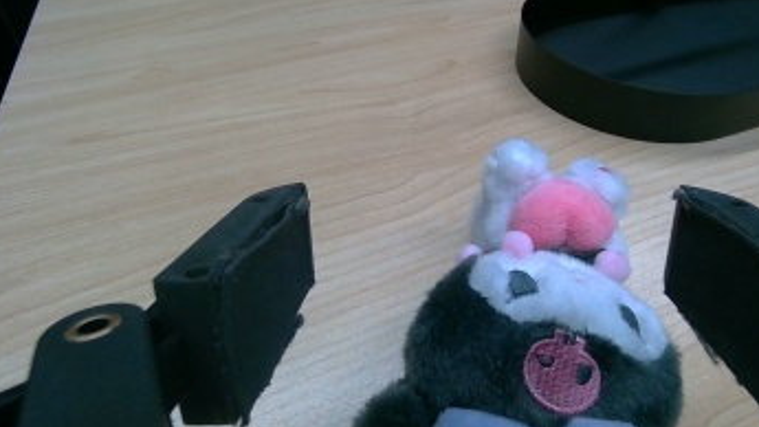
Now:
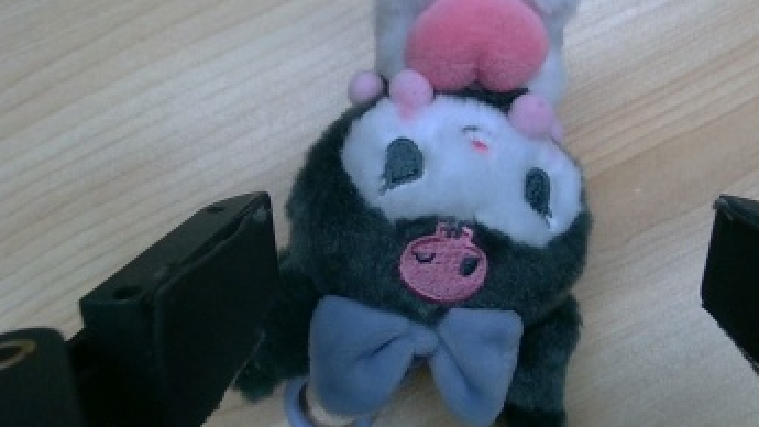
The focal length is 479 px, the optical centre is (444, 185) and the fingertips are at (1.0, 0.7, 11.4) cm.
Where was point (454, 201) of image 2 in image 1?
[569, 310]
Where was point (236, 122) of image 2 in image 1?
[335, 303]
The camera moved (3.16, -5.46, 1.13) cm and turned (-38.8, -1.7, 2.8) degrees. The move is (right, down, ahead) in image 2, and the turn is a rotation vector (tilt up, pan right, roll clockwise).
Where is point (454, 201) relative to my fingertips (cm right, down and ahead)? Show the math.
In image 1: (569, 310)
Lens distortion: small
With the camera's turn undone = (569, 310) rotated by (38.8, 1.7, -2.8) degrees = (591, -38)
Parallax in y = -38 - 201 = -239 px
Pixels from centre = -38 - 185 = -223 px
Depth = (focal length * move down - pixels from centre * move ahead) / parallax = (479 * (-5.46) - (-223) * 1.13) / (-239) = (-2615.34 - (-251.99)) / (-239) = -2363.35 / (-239) = 9.9 cm
Right of the camera = (x - centre x) * depth / focal length = (454 - 444) * 9.9 / 479 = 0.2 cm
Down from the camera = (y - centre y) * depth / focal length = (201 - 185) * 9.9 / 479 = 0.3 cm
Offset = (right, down, depth) - fingertips = (0.2, 0.3, 9.9) - (1.0, 0.7, 11.4) = (-0.8, -0.4, -1.5) cm
Would the fingertips close on that exact spot? yes
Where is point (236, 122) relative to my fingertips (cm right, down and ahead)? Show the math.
In image 1: (335, 303)
Lens distortion: small
With the camera's turn undone = (335, 303) rotated by (38.8, 1.7, -2.8) degrees = (341, -32)
Parallax in y = -32 - 122 = -154 px
Pixels from centre = -32 - 185 = -217 px
Depth = (focal length * move down - pixels from centre * move ahead) / parallax = (479 * (-5.46) - (-217) * 1.13) / (-154) = (-2615.34 - (-245.21)) / (-154) = -2370.13 / (-154) = 15.4 cm
Right of the camera = (x - centre x) * depth / focal length = (236 - 444) * 15.4 / 479 = -6.7 cm
Down from the camera = (y - centre y) * depth / focal length = (122 - 185) * 15.4 / 479 = -2.0 cm
Offset = (right, down, depth) - fingertips = (-6.7, -2.0, 15.4) - (1.0, 0.7, 11.4) = (-7.7, -2.7, 4.0) cm
Would the fingertips close on that exact spot? no
